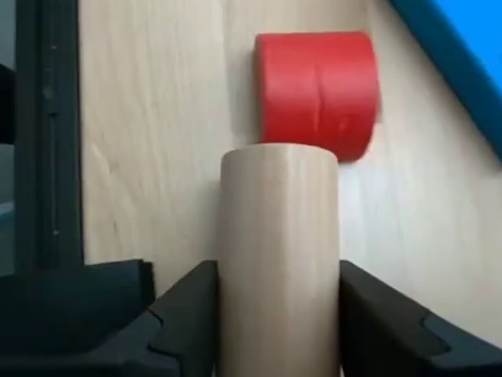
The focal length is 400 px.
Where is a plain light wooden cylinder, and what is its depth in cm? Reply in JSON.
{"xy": [279, 279], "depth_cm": 8.4}
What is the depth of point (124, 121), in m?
0.116
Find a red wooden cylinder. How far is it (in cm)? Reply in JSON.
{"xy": [316, 93], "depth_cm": 10.0}
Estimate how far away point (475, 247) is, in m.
0.114
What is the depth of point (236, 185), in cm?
9.1
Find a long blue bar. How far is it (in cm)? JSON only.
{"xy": [492, 58], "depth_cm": 10.8}
